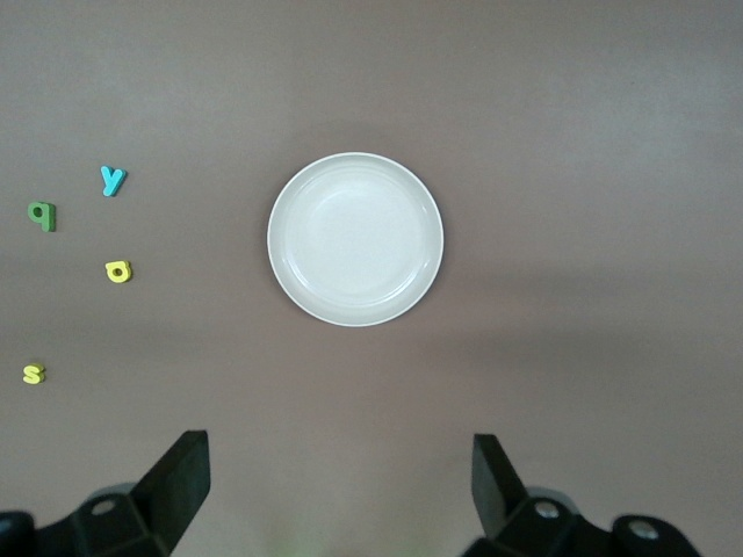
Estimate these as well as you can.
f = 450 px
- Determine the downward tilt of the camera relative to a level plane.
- 77°
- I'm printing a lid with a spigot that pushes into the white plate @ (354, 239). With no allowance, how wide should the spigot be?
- 18.7 cm
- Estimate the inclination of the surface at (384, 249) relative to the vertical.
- 89°
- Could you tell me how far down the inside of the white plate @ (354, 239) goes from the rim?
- 1.8 cm
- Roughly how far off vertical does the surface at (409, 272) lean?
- 66°
